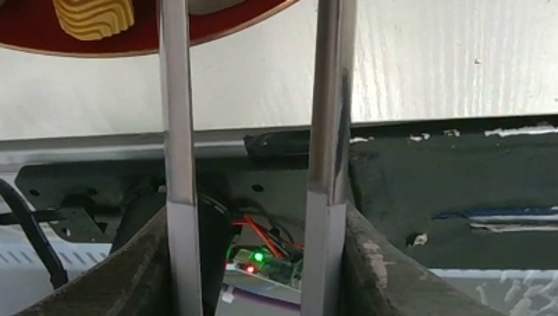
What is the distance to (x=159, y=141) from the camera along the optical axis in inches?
12.65

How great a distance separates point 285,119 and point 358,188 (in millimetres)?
58

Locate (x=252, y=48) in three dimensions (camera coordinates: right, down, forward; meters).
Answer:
(-0.012, -0.048, 0.263)

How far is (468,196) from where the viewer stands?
314 mm

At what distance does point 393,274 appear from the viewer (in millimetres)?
95

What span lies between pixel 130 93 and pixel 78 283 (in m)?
0.216

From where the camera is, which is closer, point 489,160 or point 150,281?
point 150,281

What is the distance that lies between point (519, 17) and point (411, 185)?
11.0 centimetres

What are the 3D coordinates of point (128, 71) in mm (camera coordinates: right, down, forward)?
(-72, -42, 286)

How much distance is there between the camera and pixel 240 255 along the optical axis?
14.66 inches

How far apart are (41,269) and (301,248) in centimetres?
22.0

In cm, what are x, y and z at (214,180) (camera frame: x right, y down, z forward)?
(-3.5, 1.2, 32.4)

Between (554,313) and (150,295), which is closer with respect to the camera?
(150,295)

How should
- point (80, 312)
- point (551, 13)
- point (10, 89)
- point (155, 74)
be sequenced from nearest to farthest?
point (80, 312) < point (551, 13) < point (155, 74) < point (10, 89)

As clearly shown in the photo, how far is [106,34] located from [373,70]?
0.371 ft

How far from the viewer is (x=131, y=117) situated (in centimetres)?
31.1

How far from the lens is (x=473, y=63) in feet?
0.824

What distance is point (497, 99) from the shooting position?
26.4 cm

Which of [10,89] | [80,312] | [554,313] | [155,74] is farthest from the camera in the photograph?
[554,313]

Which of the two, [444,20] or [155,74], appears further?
[155,74]

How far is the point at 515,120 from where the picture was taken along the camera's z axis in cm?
27.3

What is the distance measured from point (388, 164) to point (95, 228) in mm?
195

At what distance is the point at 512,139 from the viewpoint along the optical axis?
279mm
